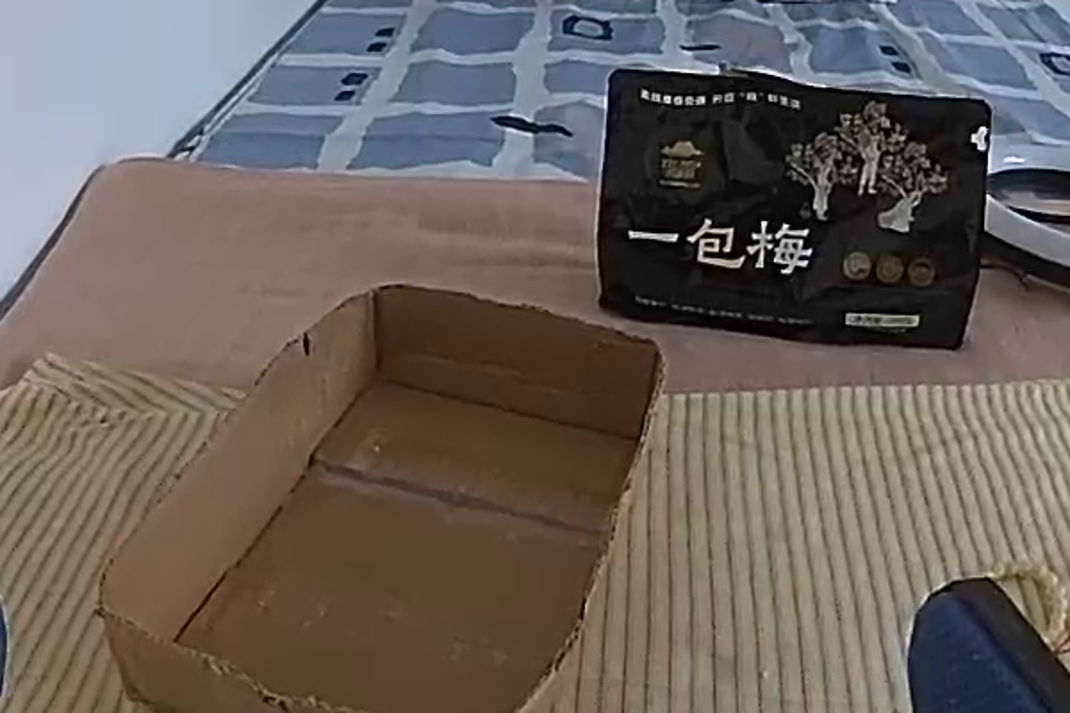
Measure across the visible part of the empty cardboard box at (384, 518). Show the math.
Actual span ≈ 18.3 cm
Endpoints: (200, 450), (592, 596)
Span in the image = sqrt((592 - 200)^2 + (596 - 450)^2) = 418 px
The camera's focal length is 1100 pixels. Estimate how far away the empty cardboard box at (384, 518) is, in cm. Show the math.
Distance = focal length * actual span / span in the image = 1100 * 18.3 / 418 = 48.2 cm
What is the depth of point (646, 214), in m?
0.65
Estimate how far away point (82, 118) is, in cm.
81.1
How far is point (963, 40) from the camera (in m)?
1.22
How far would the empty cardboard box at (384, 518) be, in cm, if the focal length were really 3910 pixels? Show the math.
Distance = focal length * actual span / span in the image = 3910 * 18.3 / 418 = 171.2 cm
